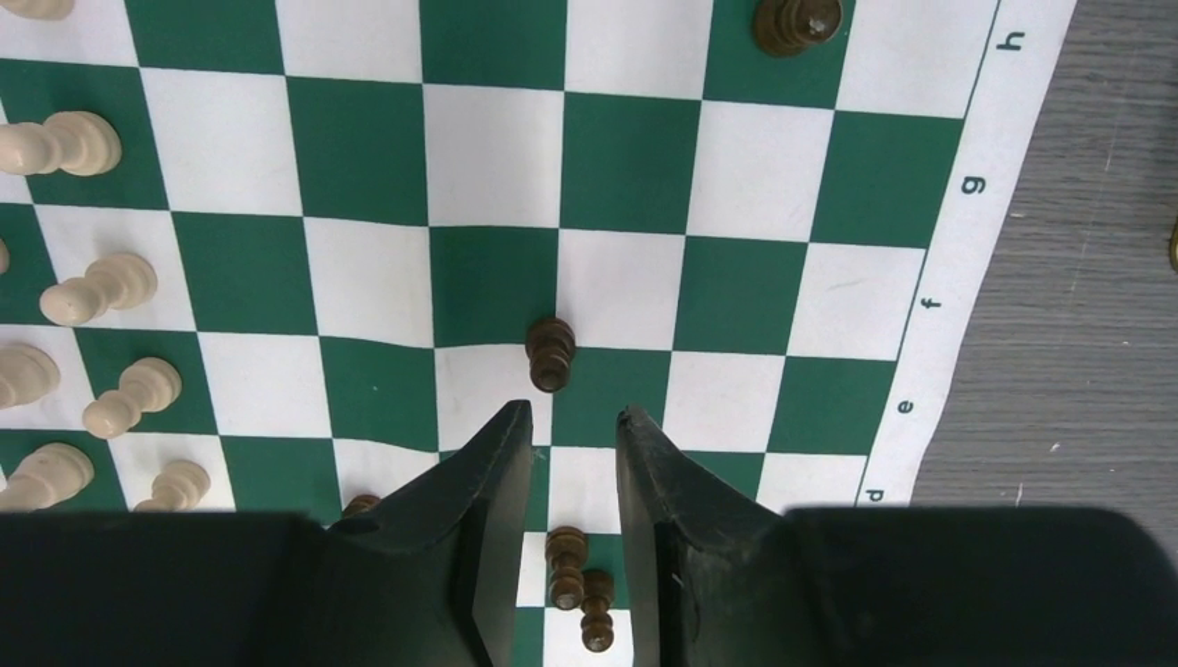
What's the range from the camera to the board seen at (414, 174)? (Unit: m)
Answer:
0.167 metres
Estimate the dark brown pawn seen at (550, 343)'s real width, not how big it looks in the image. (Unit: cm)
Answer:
1.4 centimetres
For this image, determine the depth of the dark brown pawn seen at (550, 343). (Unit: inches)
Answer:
6.9 inches
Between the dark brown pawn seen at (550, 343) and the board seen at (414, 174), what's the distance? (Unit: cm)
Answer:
6.1 centimetres
